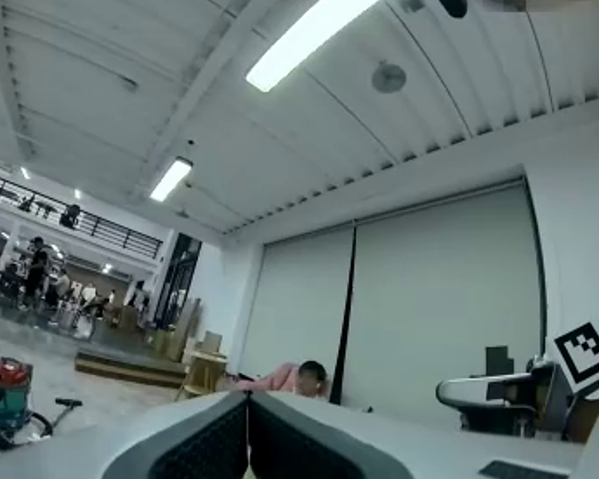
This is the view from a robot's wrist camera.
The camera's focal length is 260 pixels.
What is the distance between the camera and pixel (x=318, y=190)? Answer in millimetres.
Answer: 3233
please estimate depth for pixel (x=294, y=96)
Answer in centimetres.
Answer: 201.2
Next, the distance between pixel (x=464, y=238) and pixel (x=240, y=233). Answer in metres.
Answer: 3.326
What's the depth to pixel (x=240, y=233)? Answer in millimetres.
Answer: 4461
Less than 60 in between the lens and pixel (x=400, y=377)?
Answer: no
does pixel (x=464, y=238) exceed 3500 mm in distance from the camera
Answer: no
